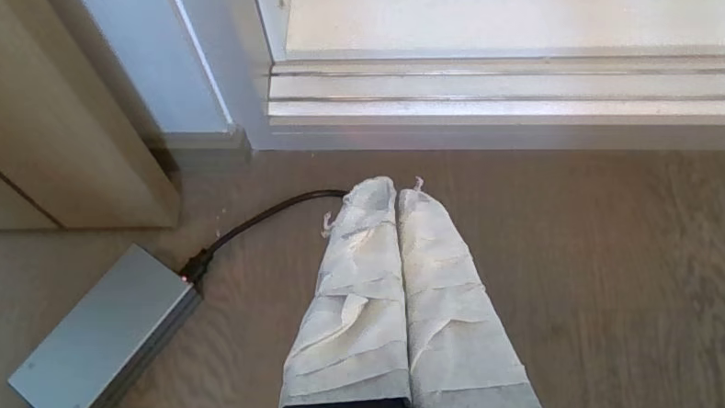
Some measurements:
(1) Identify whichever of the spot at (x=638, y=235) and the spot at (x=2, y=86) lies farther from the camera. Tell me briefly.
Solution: It would be the spot at (x=638, y=235).
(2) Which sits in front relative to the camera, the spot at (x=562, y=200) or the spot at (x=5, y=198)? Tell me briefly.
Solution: The nearer one is the spot at (x=5, y=198).
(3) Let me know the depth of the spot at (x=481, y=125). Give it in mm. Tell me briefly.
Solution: It's 789mm away.
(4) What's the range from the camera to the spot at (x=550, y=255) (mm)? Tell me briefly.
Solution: It's roughly 754mm from the lens.
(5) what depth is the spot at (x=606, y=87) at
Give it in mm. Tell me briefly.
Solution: 780mm.
